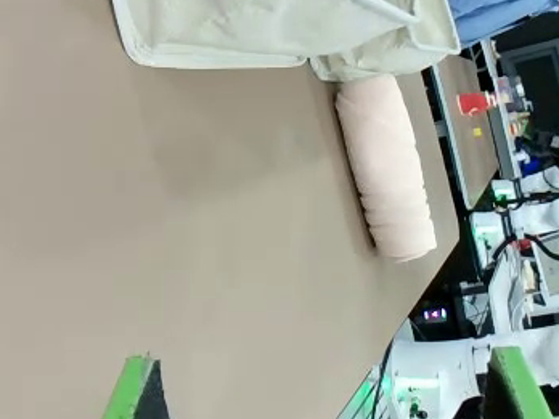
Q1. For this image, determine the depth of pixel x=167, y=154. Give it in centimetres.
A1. 37.4 centimetres from the camera.

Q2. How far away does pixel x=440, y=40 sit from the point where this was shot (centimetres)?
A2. 80.0 centimetres.

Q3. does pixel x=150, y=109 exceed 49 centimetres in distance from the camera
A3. No.

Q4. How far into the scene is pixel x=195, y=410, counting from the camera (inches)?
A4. Roughly 13.6 inches from the viewpoint.

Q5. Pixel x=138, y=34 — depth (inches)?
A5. The camera is 13.9 inches from pixel x=138, y=34.

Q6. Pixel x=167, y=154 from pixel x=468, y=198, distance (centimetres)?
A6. I get 180.1 centimetres.

